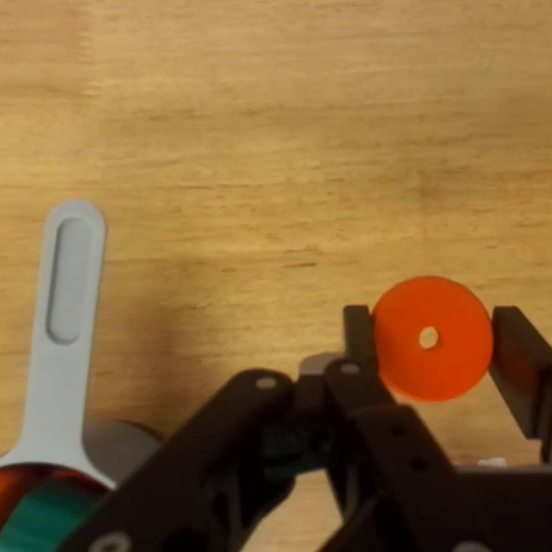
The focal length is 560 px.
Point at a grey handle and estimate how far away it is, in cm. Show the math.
Pixel: (72, 251)
Edges: (46, 460), (84, 202)
Apparent size = sqrt((84 - 46)^2 + (460 - 202)^2) = 261 px
Real size: about 8.5 cm
Distance = focal length * real size / apparent size = 560 * 8.5 / 261 = 18.2 cm
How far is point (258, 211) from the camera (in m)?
0.234
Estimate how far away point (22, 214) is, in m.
0.232
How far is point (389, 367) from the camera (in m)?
0.163
